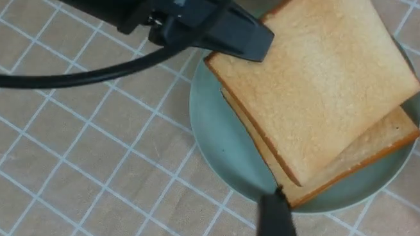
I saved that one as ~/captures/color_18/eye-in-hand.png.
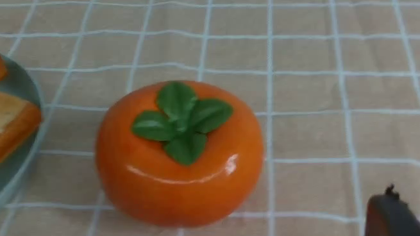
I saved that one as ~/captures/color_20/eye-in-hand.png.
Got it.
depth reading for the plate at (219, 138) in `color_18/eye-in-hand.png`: 49.5 cm
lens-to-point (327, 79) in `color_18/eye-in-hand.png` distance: 40.8 cm
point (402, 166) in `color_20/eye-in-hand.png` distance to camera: 34.0 cm
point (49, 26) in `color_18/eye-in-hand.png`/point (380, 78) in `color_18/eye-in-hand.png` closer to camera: point (380, 78) in `color_18/eye-in-hand.png`
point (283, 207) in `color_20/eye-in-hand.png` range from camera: 32.2 cm
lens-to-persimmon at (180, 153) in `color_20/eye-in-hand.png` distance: 28.0 cm
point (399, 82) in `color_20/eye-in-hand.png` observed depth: 39.0 cm
